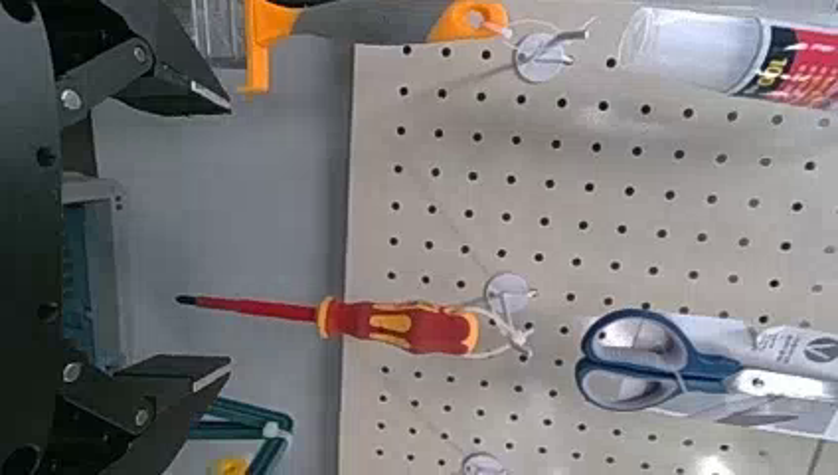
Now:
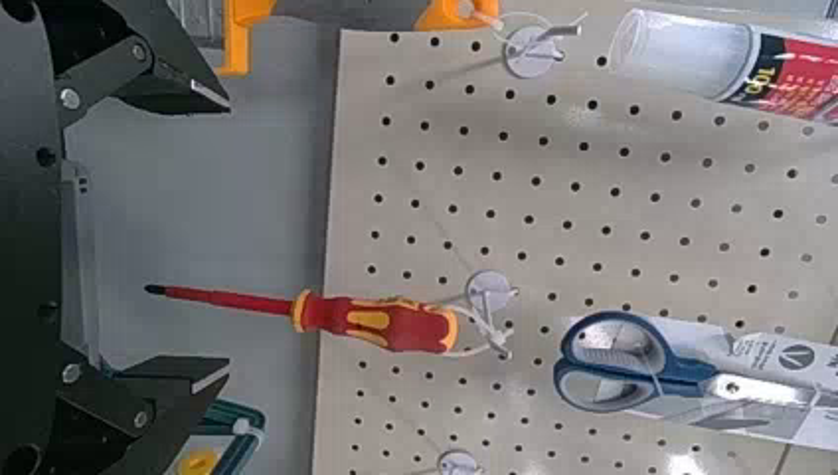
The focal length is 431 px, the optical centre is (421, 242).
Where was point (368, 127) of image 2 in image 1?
[384, 137]
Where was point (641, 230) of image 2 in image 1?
[657, 228]
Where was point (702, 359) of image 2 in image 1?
[725, 354]
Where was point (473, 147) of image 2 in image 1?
[487, 152]
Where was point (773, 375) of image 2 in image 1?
[800, 368]
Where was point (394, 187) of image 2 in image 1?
[410, 194]
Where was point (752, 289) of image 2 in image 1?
[774, 284]
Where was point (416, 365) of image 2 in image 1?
[437, 368]
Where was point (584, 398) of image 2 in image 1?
[606, 398]
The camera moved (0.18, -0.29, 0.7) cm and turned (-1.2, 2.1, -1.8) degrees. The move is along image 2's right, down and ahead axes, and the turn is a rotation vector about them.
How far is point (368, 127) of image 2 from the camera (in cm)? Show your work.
Same point in image 1: (384, 137)
Lens distortion: small
Corrected for the turn = (384, 137) rotated by (1.2, -2.1, 1.8) degrees = (371, 126)
Disparity in x = 371 − 368 = 3 px, too small to triangulate
Depth ≈ 32.2 cm
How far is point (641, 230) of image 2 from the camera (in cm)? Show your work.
Same point in image 1: (657, 228)
Lens distortion: small
Corrected for the turn = (657, 228) rotated by (1.2, -2.1, 1.8) degrees = (637, 226)
Disparity in x = 637 − 641 = -4 px, too small to triangulate
Depth ≈ 31.9 cm
